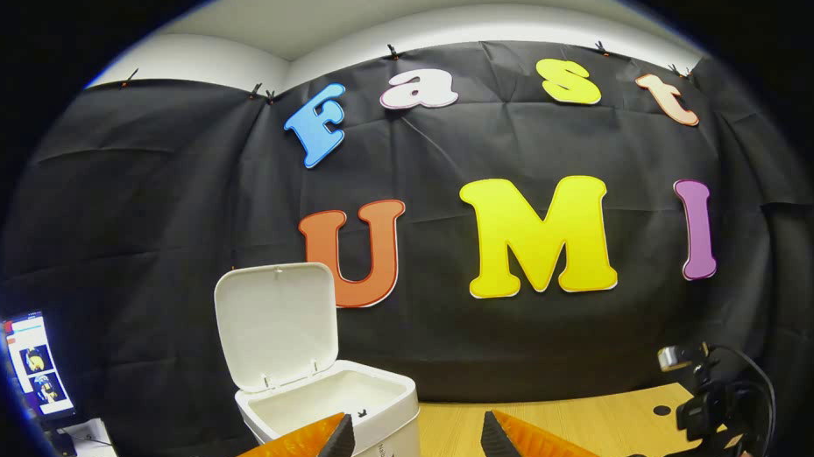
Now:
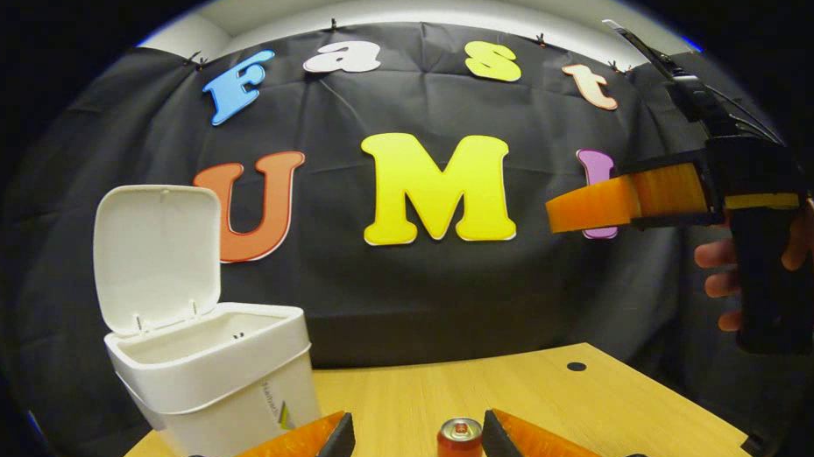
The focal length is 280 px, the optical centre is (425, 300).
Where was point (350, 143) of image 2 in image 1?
[447, 188]
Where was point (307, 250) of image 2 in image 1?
[416, 300]
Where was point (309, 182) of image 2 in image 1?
[412, 232]
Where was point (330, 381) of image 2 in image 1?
[432, 415]
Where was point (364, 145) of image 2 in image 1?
[462, 195]
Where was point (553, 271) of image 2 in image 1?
[652, 316]
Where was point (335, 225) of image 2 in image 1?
[441, 276]
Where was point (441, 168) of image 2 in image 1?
[541, 216]
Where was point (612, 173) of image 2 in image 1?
[709, 204]
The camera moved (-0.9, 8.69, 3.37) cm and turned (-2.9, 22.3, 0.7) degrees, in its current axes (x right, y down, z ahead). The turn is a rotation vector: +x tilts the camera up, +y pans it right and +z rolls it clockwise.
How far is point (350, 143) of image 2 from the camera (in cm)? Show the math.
Match in image 1: (447, 188)
Lens distortion: too large to triangulate
Depth ≈ 51.5 cm
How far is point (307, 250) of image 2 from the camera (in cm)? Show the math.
Match in image 1: (416, 300)
Lens distortion: too large to triangulate
Depth ≈ 53.7 cm
